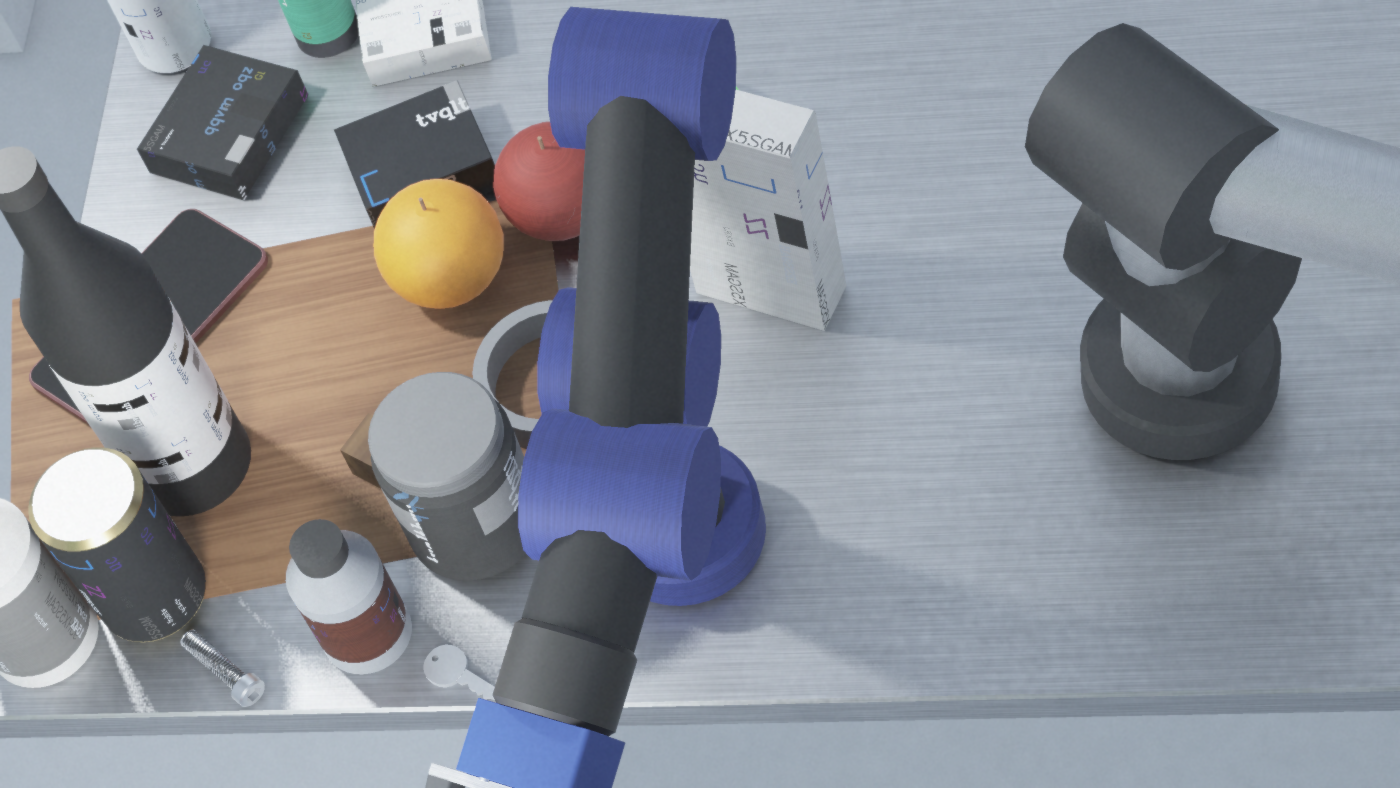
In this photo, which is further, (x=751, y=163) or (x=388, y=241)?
(x=388, y=241)

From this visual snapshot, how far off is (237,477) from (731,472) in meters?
0.31

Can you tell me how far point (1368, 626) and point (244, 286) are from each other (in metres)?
0.72

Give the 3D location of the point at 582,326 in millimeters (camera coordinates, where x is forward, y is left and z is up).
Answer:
(1244, 56, 32)

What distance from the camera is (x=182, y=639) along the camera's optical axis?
1506 mm

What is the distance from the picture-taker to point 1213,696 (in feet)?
4.63

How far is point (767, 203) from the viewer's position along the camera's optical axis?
1.47 meters

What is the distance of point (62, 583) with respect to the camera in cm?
148.2

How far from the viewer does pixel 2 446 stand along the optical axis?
2.75 metres

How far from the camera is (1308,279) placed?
1.54m

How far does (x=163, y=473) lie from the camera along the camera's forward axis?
1522 mm

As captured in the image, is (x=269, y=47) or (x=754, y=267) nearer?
(x=754, y=267)

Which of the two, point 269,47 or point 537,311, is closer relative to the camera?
point 537,311

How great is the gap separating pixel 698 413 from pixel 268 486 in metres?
0.35

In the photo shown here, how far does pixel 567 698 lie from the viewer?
46.58 inches

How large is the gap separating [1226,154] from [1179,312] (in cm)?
13.6

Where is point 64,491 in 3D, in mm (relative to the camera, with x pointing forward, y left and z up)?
(1440, 353, -54)

